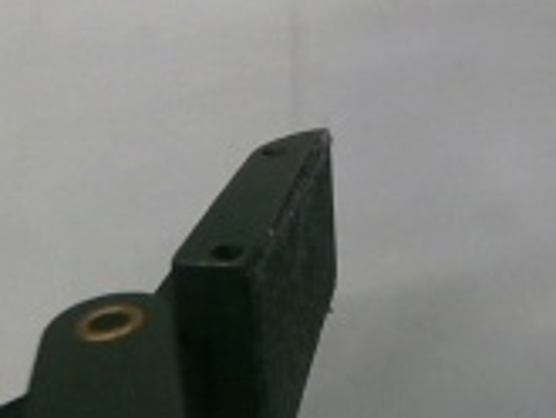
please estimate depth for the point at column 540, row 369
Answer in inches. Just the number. 5
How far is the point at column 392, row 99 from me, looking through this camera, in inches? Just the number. 6
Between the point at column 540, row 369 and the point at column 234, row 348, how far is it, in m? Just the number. 0.07
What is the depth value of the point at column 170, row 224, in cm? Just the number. 16
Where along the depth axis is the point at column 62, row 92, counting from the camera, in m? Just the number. 0.18
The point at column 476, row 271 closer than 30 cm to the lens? Yes.
